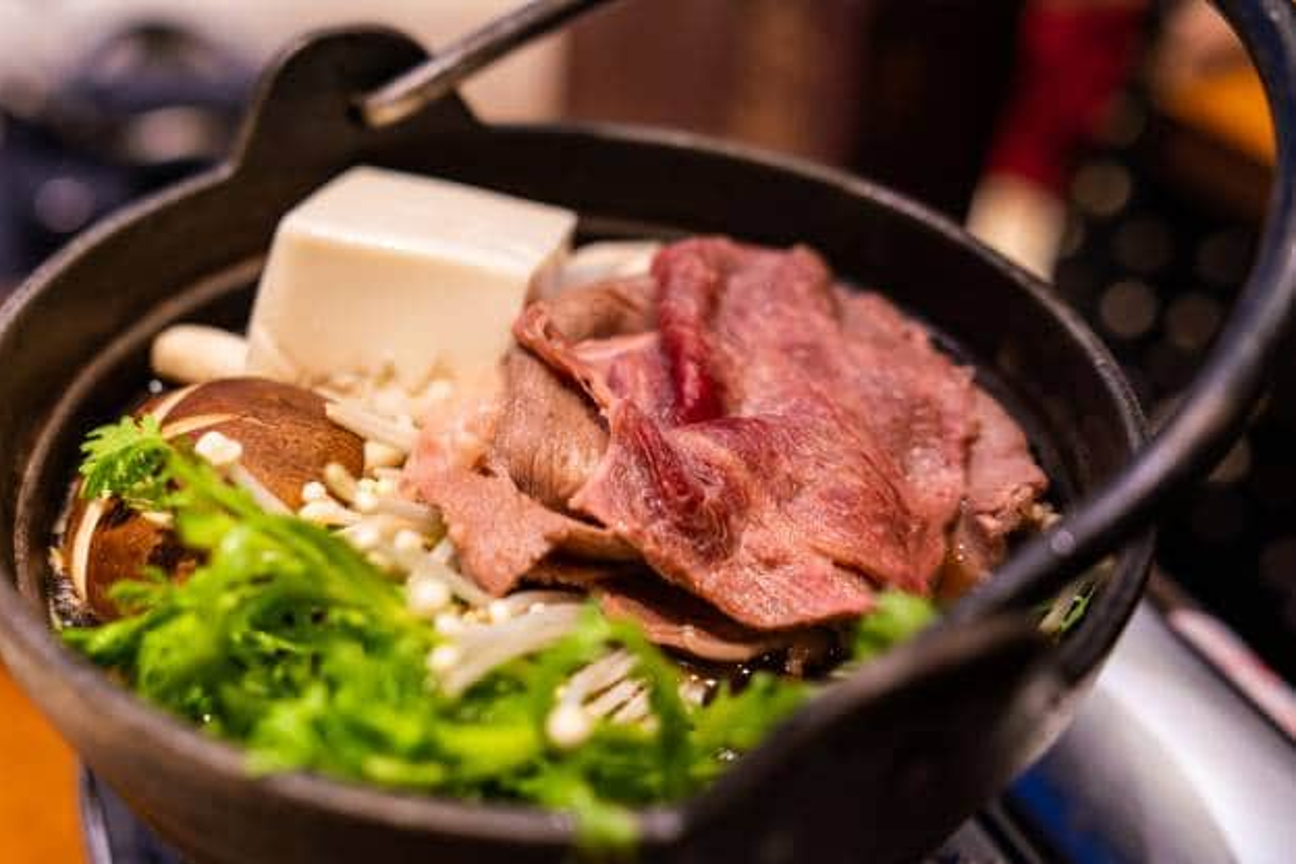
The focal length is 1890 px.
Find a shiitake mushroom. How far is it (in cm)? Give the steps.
Position in the image: (190, 416)
Endpoints: (69, 572), (322, 397)
Span in the image = sqrt((322 - 69)^2 + (572 - 397)^2) = 308 px
True span ≈ 5.8 cm
Distance from the camera = focal length * true span / span in the image = 1890 * 5.8 / 308 = 35.6 cm
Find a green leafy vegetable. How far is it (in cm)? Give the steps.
Position in the image: (374, 676)
Endpoints: (125, 582), (730, 757)
Span in the image = sqrt((730 - 125)^2 + (757 - 582)^2) = 630 px
True span ≈ 10.0 cm
Distance from the camera = focal length * true span / span in the image = 1890 * 10.0 / 630 = 30.0 cm
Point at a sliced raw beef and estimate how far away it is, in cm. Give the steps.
Position in the image: (727, 451)
Endpoints: (422, 445), (1039, 470)
Span in the image = sqrt((1039 - 422)^2 + (470 - 445)^2) = 618 px
True span ≈ 11.6 cm
Distance from the camera = focal length * true span / span in the image = 1890 * 11.6 / 618 = 35.5 cm
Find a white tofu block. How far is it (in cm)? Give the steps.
Position in the image: (401, 279)
Endpoints: (252, 316), (572, 233)
Span in the image = sqrt((572 - 252)^2 + (316 - 233)^2) = 331 px
True span ≈ 6.8 cm
Distance from the camera = focal length * true span / span in the image = 1890 * 6.8 / 331 = 38.8 cm
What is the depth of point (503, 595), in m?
0.333
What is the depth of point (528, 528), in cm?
33.8
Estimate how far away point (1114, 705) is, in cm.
38.9
